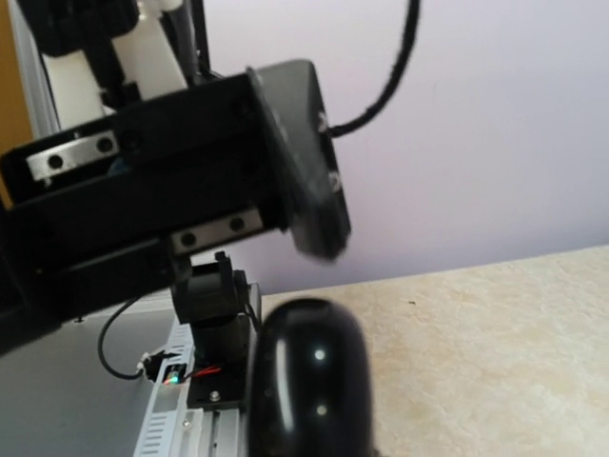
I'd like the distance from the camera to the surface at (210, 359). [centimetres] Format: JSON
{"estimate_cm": 58.7}
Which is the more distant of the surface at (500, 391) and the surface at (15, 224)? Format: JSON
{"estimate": "surface at (500, 391)"}
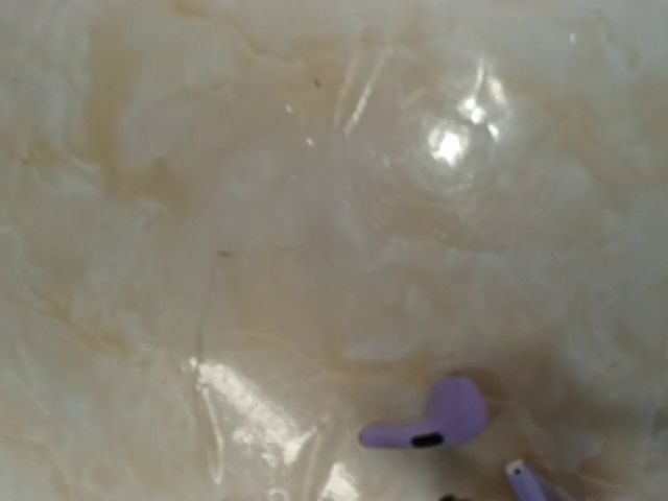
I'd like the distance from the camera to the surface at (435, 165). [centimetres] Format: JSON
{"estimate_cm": 13.7}
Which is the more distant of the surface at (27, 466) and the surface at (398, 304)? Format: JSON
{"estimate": "surface at (27, 466)"}
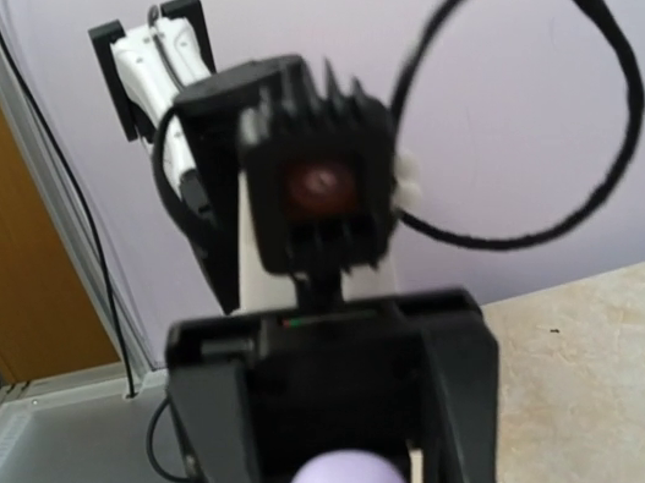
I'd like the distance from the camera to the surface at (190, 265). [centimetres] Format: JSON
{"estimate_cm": 78.8}
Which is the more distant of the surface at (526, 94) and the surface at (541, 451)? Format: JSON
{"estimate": "surface at (526, 94)"}
